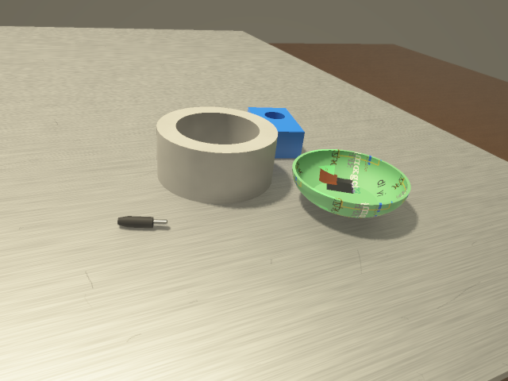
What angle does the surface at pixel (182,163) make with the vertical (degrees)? 0 deg.
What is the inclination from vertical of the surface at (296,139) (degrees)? 0 deg.
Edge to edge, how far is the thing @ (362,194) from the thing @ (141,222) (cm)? 11 cm.
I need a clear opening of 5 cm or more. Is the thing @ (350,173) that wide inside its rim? Yes.
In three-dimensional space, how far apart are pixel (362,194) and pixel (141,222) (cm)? 20 cm.
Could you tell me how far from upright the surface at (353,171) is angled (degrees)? 46 deg.
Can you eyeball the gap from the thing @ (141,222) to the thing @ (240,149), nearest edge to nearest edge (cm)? 4 cm.
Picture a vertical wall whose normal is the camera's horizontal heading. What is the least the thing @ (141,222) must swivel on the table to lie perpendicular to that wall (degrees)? 83 deg.
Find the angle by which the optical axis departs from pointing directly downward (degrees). 60 deg.
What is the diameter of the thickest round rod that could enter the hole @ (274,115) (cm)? 2 cm.
